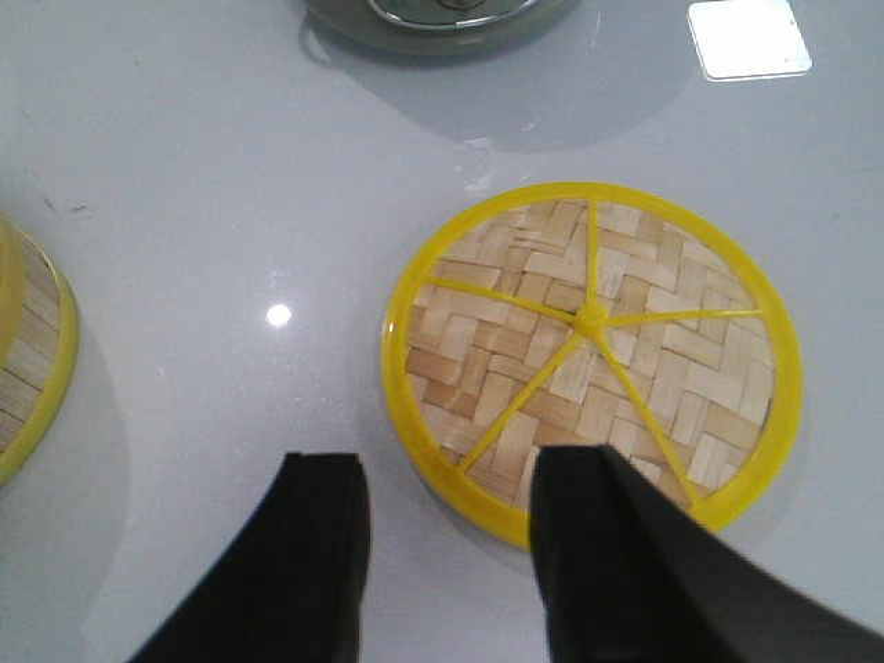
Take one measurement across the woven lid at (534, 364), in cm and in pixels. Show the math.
Actual size ~ 21.8 cm
Edge pixels: (384, 379), (794, 340)
Size in the image = sqrt((794 - 384)**2 + (379 - 340)**2) = 412 px
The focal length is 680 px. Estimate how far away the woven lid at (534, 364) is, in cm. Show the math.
Depth = focal length * actual size / size in the image = 680 * 21.8 / 412 = 36.0 cm
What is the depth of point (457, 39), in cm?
45.5
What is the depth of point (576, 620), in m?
0.078
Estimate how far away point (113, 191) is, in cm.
46.0
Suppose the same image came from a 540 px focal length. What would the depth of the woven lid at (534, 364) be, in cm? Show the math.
Depth = focal length * actual size / size in the image = 540 * 21.8 / 412 = 28.6 cm
